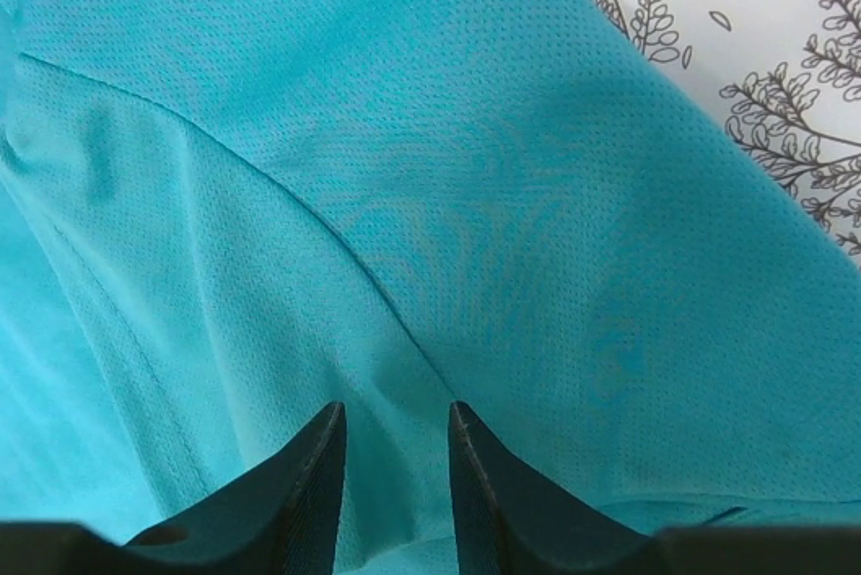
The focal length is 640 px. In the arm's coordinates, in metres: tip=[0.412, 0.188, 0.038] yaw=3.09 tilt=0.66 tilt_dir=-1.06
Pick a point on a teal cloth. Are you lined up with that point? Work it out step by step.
Teal cloth: pixel (373, 171)
Spot straight below the gripper: (415, 393)
Error right in the image ≈ -0.010 m
Error up in the image ≈ 0.054 m
Image right, in the arm's axes = (cos(yaw), sin(yaw)) = (cos(3.09), sin(3.09)) = (-0.999, 0.052)
Image up, in the arm's axes = (-sin(yaw), cos(yaw)) = (-0.052, -0.999)
Move = error right × image right + error up × image up = -0.010 × (-0.999, 0.052) + 0.054 × (-0.052, -0.999) = (0.007, -0.054) m
Goal = tip + move = (0.412, 0.188) + (0.007, -0.054) = (0.419, 0.134) m
Length of the move = √(0.007² + (-0.054)²) = 0.054 m
Lined up (within 0.02 m)? 0.054 ≥ 0.02, so no
